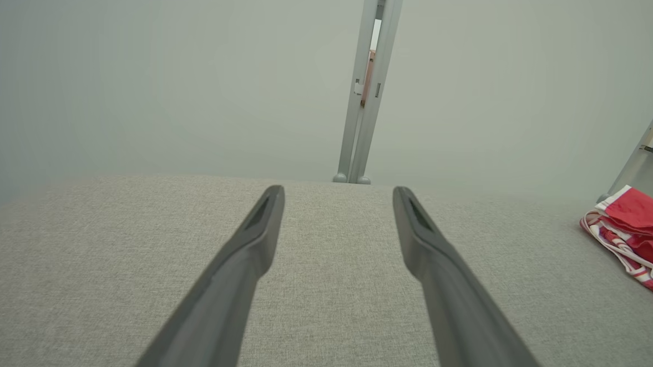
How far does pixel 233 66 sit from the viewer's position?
24.64 inches

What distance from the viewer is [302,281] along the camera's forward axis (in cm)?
25.9

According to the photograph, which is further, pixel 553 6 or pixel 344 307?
pixel 553 6

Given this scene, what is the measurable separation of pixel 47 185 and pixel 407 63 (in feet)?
2.388

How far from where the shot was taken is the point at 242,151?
727 millimetres

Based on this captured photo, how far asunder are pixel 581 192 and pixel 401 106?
77.2 cm

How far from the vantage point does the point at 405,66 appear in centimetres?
66.2

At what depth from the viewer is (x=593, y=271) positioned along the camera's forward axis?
1.069 ft

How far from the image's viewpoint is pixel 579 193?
3.013 ft

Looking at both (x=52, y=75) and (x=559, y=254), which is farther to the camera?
(x=52, y=75)

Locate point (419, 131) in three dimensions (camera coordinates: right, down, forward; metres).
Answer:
(0.259, -0.146, 0.747)

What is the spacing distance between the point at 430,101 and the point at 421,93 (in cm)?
3.6

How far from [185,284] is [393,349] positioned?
0.186 m

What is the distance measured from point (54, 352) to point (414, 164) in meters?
0.784

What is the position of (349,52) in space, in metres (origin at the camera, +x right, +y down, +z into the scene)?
(0.056, -0.314, 0.639)

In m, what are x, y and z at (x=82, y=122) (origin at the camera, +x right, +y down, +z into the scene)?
(-0.596, -0.150, 0.644)

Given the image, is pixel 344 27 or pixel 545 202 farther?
pixel 344 27

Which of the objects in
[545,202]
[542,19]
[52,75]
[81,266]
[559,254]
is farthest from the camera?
[542,19]

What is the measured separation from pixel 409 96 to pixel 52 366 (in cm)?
74.8

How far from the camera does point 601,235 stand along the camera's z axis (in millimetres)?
387

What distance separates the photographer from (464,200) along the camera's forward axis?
18.44 inches

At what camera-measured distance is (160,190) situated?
1.235 ft

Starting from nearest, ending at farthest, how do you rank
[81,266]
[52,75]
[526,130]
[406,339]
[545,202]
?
[406,339], [81,266], [545,202], [52,75], [526,130]
